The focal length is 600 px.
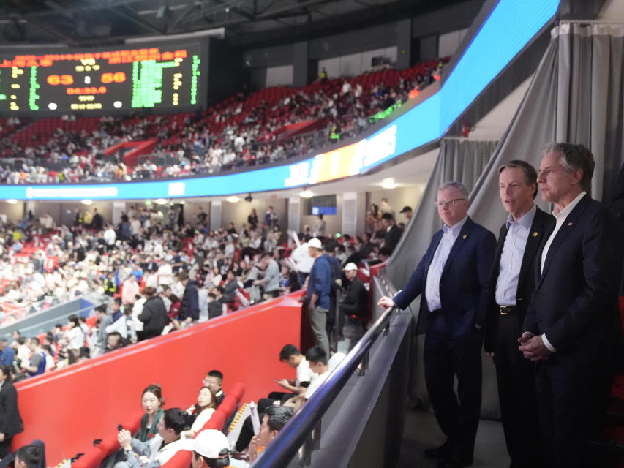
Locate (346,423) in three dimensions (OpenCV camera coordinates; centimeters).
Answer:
(11, 62, 196)

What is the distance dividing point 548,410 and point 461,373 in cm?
74

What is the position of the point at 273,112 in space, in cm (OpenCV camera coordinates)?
(-156, -499, 2450)

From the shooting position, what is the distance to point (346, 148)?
1239 centimetres

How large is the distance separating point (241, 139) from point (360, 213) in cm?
507

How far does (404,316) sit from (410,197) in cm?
1282

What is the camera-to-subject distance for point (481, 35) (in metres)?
5.07

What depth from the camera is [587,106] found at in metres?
3.29

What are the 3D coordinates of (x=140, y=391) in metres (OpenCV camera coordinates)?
(-2.05, 1.89, 7.16)

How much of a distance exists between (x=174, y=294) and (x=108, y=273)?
5827 mm

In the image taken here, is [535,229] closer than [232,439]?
Yes

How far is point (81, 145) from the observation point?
28.7 meters

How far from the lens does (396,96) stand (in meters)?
18.6

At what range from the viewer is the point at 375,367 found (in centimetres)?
266

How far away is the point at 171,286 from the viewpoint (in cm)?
1308

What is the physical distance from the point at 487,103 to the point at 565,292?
3419 mm

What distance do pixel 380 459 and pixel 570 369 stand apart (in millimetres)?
796

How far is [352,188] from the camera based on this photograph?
16.8 m

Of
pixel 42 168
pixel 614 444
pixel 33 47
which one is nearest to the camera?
pixel 614 444

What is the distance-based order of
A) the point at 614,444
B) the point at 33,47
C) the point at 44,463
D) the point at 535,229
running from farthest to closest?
the point at 33,47 → the point at 44,463 → the point at 535,229 → the point at 614,444

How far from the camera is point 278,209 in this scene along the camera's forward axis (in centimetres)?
2269

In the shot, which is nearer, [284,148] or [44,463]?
[44,463]

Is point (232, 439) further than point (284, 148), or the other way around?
point (284, 148)
